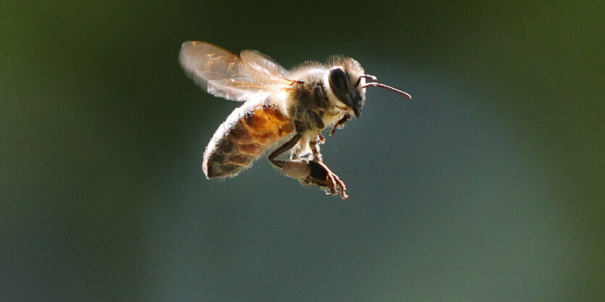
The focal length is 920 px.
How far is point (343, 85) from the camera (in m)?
0.06
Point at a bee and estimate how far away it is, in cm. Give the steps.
Position in the image: (277, 111)
Edges: (181, 65), (409, 95)
Span in the image = √((409 − 181)² + (95 − 65)²) = 230 px
True span ≈ 1.6 cm
Distance from the camera = focal length × true span ÷ span in the image = 920 × 1.6 ÷ 230 = 6.4 cm
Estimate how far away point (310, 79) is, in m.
0.06
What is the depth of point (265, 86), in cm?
6.3
